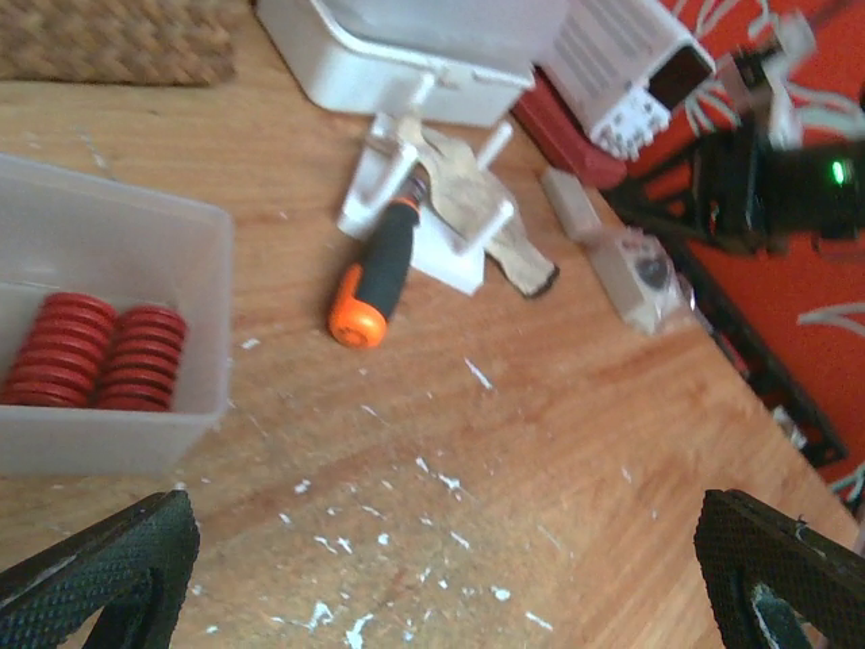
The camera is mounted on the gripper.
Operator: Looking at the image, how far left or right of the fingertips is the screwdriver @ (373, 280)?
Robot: 4.5 cm to the left
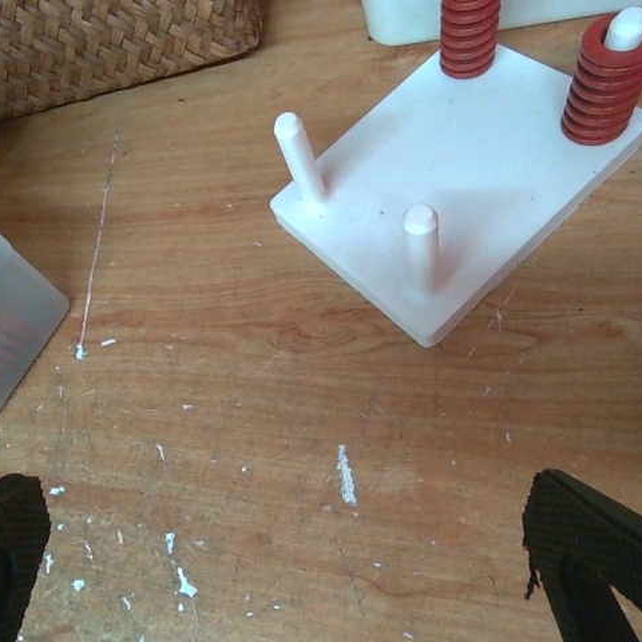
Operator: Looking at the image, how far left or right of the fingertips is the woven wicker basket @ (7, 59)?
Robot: 19.8 cm to the left
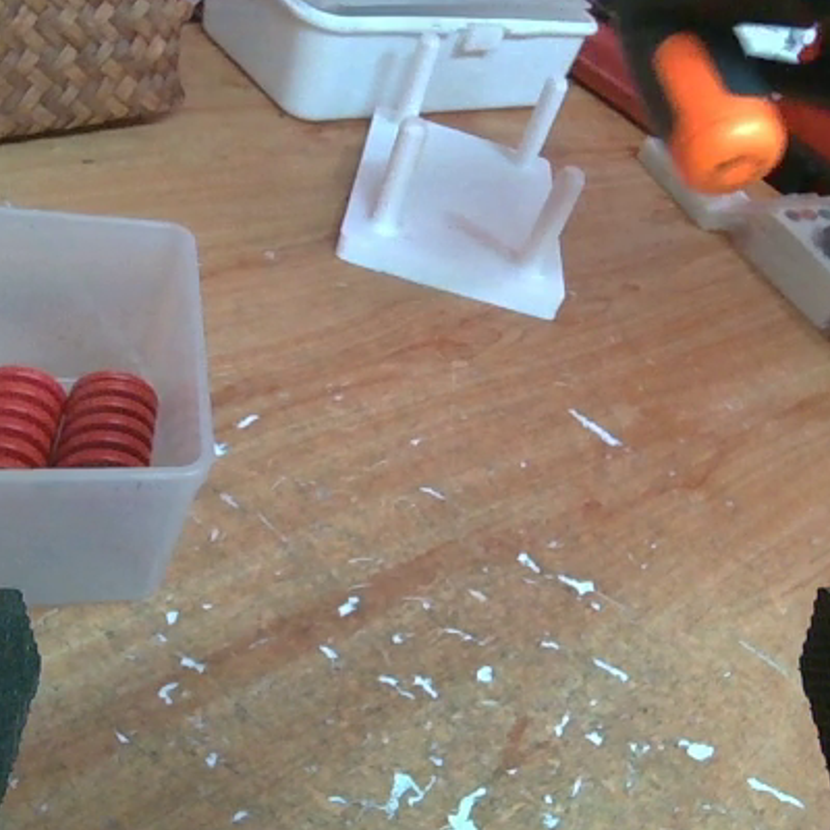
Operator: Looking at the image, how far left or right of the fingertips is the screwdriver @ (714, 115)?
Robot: 8.6 cm to the right
